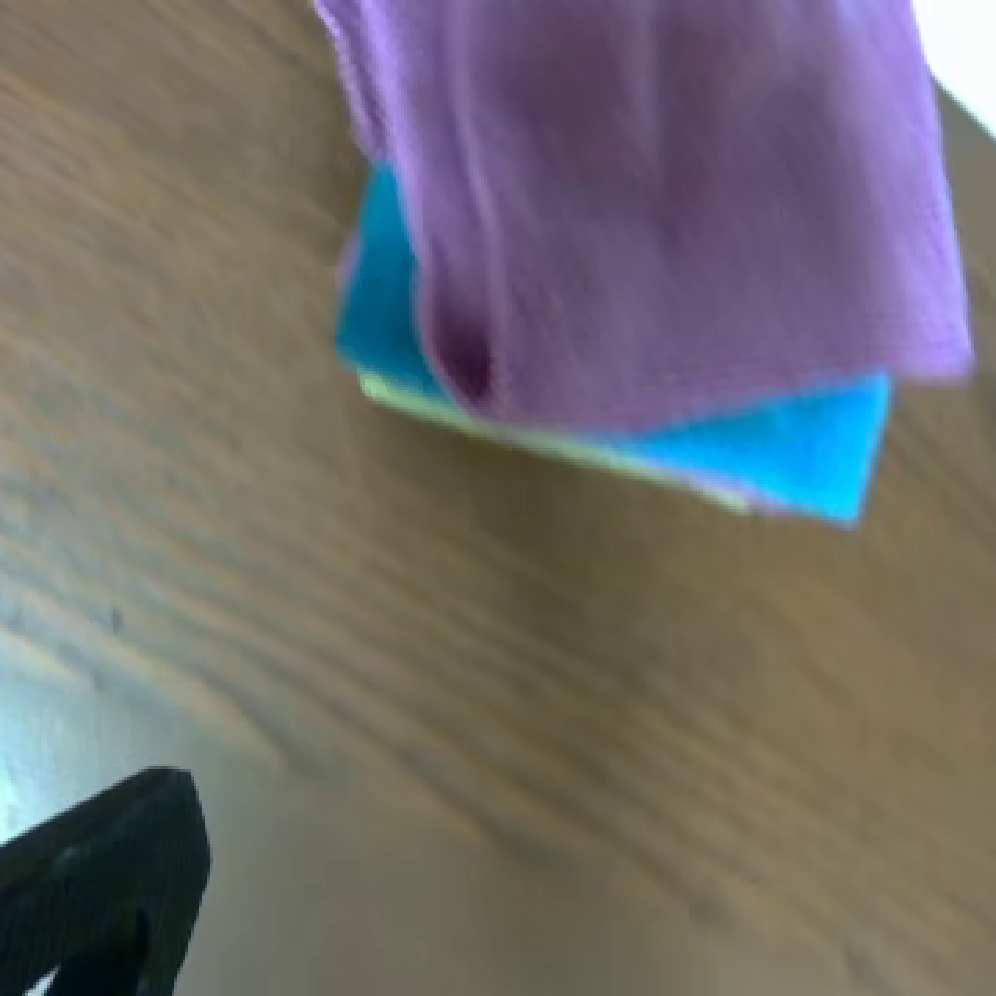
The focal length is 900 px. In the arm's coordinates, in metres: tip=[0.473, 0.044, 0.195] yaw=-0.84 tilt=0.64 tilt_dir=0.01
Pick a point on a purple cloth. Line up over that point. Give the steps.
Purple cloth: pixel (665, 156)
Where the gripper would land: (314, 611)
Offset right in the image: about 0.065 m
Offset up in the image: about 0.118 m
Image right, in the arm's axes = (cos(yaw), sin(yaw)) = (cos(-0.84), sin(-0.84)) = (0.667, -0.745)
Image up, in the arm's axes = (-sin(yaw), cos(yaw)) = (0.745, 0.667)
Move = offset right * image right + offset up * image up = 0.065 * (0.667, -0.745) + 0.118 * (0.745, 0.667) = (0.131, 0.030) m
Goal = tip + move = (0.473, 0.044) + (0.131, 0.030) = (0.604, 0.074) m
Length of the move = sqrt(0.131^2 + 0.030^2) = 0.134 m
Lined up already (within 0.02 m)? 0.134 >= 0.02, so no
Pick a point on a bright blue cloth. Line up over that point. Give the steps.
Bright blue cloth: pixel (787, 452)
Where the gripper would land: (314, 611)
Offset right in the image: about 0.117 m
Offset up in the image: about 0.050 m
Image right, in the arm's axes = (cos(yaw), sin(yaw)) = (cos(-0.84), sin(-0.84)) = (0.667, -0.745)
Image up, in the arm's axes = (-sin(yaw), cos(yaw)) = (0.745, 0.667)
Move = offset right * image right + offset up * image up = 0.117 * (0.667, -0.745) + 0.050 * (0.745, 0.667) = (0.115, -0.054) m
Goal = tip + move = (0.473, 0.044) + (0.115, -0.054) = (0.588, -0.010) m
Length of the move = sqrt(0.115^2 + (-0.054)^2) = 0.127 m
Lined up already (within 0.02 m)? 0.127 >= 0.02, so no
